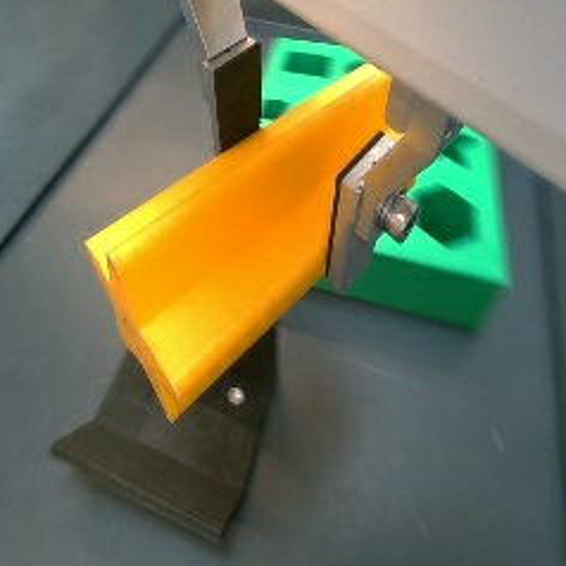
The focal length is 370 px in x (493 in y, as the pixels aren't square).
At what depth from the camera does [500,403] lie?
28.6 cm

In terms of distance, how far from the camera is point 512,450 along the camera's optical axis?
270mm

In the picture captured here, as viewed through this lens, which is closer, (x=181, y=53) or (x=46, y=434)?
(x=46, y=434)

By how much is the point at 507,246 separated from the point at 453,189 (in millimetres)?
86

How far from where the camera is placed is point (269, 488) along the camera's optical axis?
0.842 ft

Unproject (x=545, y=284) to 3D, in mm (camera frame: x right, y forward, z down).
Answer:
(236, 338, 1)

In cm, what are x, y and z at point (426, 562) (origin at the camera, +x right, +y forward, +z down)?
(9.1, 23.7, 13.3)

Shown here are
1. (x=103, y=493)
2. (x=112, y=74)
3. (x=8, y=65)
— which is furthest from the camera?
(x=112, y=74)

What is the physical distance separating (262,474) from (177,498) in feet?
0.205

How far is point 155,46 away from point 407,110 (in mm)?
513

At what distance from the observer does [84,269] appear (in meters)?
0.342

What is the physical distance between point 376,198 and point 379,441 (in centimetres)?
19.2

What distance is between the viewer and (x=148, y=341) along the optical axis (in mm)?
126

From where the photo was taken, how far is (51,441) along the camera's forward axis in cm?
26.9

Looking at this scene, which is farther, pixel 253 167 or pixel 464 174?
pixel 464 174

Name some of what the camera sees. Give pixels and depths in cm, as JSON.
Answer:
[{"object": "dark fixture", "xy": [179, 443], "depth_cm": 26.3}, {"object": "board", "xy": [438, 274], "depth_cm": 28.7}]

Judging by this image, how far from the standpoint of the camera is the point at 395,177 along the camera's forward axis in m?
0.114

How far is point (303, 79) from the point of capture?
0.398 meters
